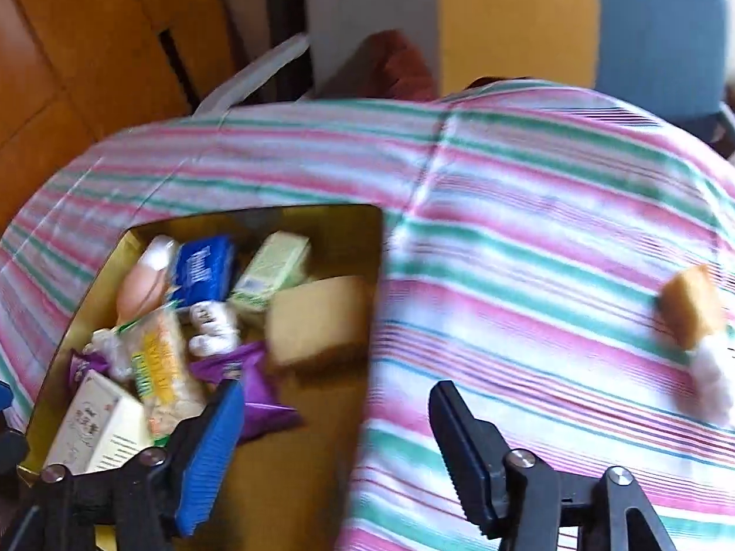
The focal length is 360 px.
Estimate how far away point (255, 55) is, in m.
1.229
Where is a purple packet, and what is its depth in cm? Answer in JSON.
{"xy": [265, 415], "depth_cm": 20.6}
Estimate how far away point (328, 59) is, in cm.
86.3
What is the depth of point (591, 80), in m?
0.561
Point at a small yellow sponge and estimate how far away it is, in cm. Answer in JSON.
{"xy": [316, 323], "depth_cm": 22.2}
